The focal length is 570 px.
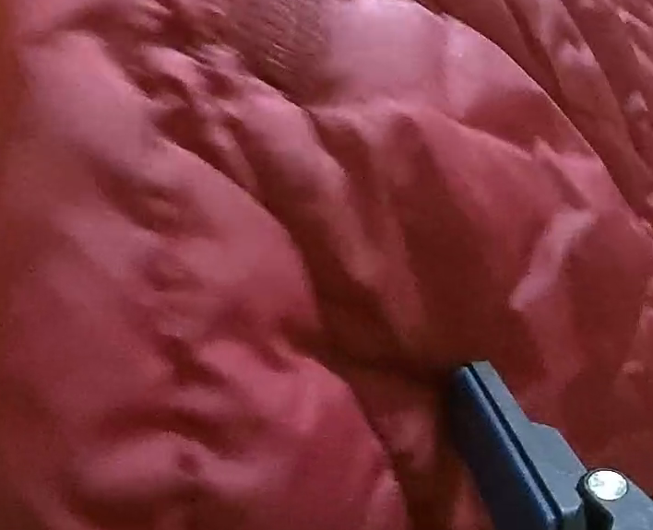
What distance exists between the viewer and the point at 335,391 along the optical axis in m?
0.097

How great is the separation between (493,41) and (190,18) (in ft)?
0.330

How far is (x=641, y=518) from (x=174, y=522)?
67mm

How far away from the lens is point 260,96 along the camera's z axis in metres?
0.099

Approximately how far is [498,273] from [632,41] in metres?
0.186

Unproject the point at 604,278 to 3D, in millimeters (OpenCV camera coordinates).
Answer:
(80, 5, 150)

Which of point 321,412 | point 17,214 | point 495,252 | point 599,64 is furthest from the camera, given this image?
point 599,64

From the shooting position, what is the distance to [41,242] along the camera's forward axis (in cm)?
7.0

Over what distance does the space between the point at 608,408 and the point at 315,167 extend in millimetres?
116

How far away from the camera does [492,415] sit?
0.100 metres

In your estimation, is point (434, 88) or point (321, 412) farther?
point (434, 88)

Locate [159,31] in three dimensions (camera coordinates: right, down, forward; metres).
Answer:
(-0.028, -0.040, 0.088)

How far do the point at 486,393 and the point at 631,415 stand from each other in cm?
8.8

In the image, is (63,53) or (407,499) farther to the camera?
(407,499)

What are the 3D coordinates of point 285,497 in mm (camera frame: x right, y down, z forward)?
(-6, 36, 82)

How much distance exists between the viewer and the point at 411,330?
0.359 feet

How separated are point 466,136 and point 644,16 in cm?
21.5

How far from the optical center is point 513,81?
15.7 cm

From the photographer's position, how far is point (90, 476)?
0.067 m

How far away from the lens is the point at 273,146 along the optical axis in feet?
0.313

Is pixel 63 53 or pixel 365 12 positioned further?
pixel 365 12

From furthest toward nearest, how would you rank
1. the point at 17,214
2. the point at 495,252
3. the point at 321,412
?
the point at 495,252 → the point at 321,412 → the point at 17,214

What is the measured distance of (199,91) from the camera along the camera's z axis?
0.089 metres
